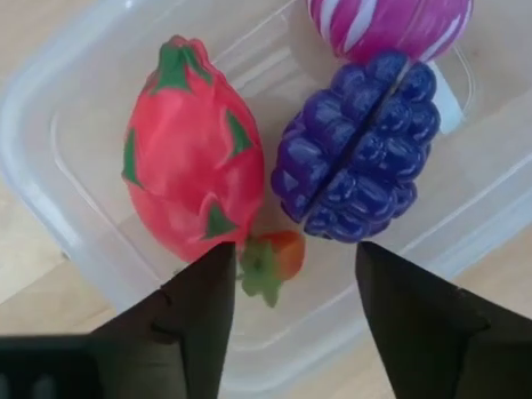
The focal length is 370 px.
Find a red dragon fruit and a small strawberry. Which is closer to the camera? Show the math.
Red dragon fruit: at (192, 159), depth: about 10.6 cm
Small strawberry: at (274, 260), depth: about 14.8 cm
Depths: 10.6 < 14.8
Answer: red dragon fruit
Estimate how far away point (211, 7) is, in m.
0.143
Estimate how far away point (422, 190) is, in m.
0.162
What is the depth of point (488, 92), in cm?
15.5
